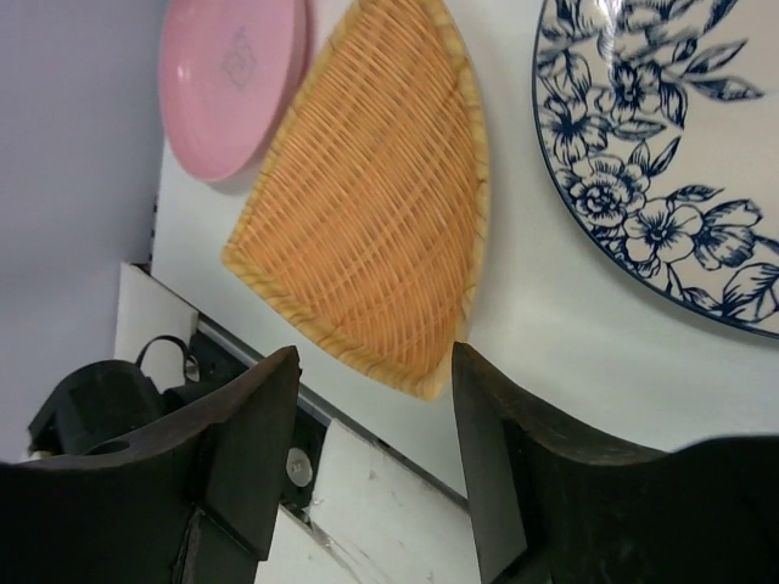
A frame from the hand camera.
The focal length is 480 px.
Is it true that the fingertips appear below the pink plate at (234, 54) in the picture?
Yes.
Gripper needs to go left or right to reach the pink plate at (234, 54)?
The answer is left.
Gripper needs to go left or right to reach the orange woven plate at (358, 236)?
The answer is left.
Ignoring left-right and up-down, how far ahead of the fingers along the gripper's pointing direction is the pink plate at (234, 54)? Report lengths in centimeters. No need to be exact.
I'd say 33 centimeters.
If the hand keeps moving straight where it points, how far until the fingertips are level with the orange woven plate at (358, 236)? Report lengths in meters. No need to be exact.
0.14 meters ahead.
